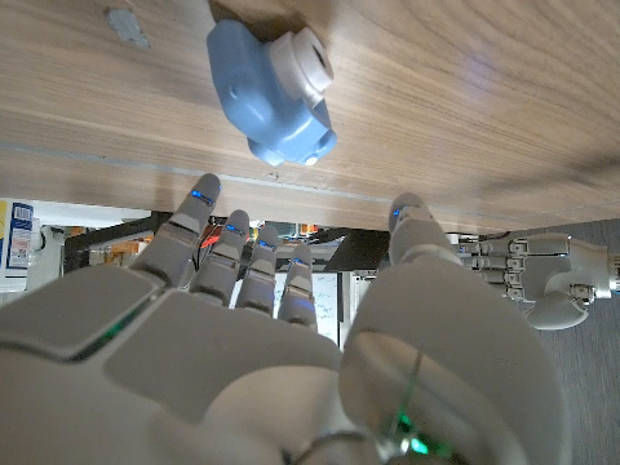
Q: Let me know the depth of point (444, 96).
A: about 0.213m
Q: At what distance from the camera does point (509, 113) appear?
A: about 0.237m
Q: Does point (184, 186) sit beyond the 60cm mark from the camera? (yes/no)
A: no
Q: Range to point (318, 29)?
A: about 0.155m
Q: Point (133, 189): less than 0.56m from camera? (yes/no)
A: yes
